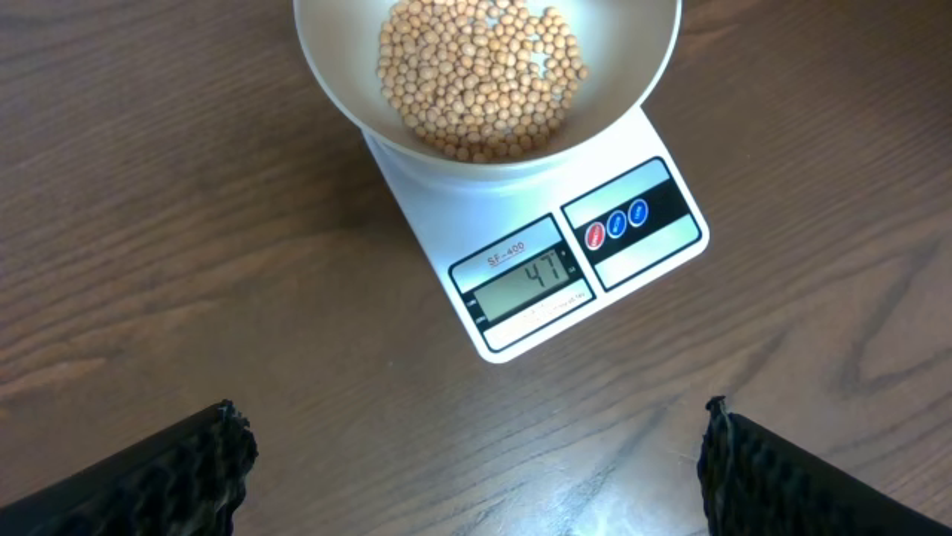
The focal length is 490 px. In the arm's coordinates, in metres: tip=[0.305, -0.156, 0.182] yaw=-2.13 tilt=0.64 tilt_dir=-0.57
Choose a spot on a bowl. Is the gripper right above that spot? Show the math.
Bowl: pixel (626, 29)
Where the gripper would land: (475, 387)
Gap right in the image ≈ 0.072 m
Gap up in the image ≈ 0.176 m
Image right, in the arm's axes = (cos(yaw), sin(yaw)) = (cos(-2.13), sin(-2.13)) = (-0.531, -0.848)
Image up, in the arm's axes = (-sin(yaw), cos(yaw)) = (0.848, -0.531)
Move = gap right × image right + gap up × image up = 0.072 × (-0.531, -0.848) + 0.176 × (0.848, -0.531) = (0.111, -0.155) m
New position = tip + move = (0.305, -0.156) + (0.111, -0.155) = (0.416, -0.311) m
Length of the move = √(0.111² + (-0.155)²) = 0.191 m
Lined up (within 0.02 m)? 0.191 ≥ 0.02, so no
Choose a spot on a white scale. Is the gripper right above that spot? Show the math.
White scale: pixel (546, 243)
Where the gripper would land: (475, 387)
Gap right in the image ≈ 0.039 m
Gap up in the image ≈ 0.080 m
Image right, in the arm's axes = (cos(yaw), sin(yaw)) = (cos(-2.13), sin(-2.13)) = (-0.531, -0.848)
Image up, in the arm's axes = (-sin(yaw), cos(yaw)) = (0.848, -0.531)
Move = gap right × image right + gap up × image up = 0.039 × (-0.531, -0.848) + 0.080 × (0.848, -0.531) = (0.047, -0.076) m
New position = tip + move = (0.305, -0.156) + (0.047, -0.076) = (0.352, -0.232) m
Length of the move = √(0.047² + (-0.076)²) = 0.089 m
Lined up (within 0.02 m)? 0.089 ≥ 0.02, so no
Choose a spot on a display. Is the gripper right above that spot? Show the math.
Display: pixel (540, 276)
Where the gripper would land: (475, 387)
Gap right in the image ≈ 0.035 m
Gap up in the image ≈ 0.062 m
Image right, in the arm's axes = (cos(yaw), sin(yaw)) = (cos(-2.13), sin(-2.13)) = (-0.531, -0.848)
Image up, in the arm's axes = (-sin(yaw), cos(yaw)) = (0.848, -0.531)
Move = gap right × image right + gap up × image up = 0.035 × (-0.531, -0.848) + 0.062 × (0.848, -0.531) = (0.034, -0.063) m
New position = tip + move = (0.305, -0.156) + (0.034, -0.063) = (0.339, -0.219) m
Length of the move = √(0.034² + (-0.063)²) = 0.072 m
Lined up (within 0.02 m)? 0.072 ≥ 0.02, so no
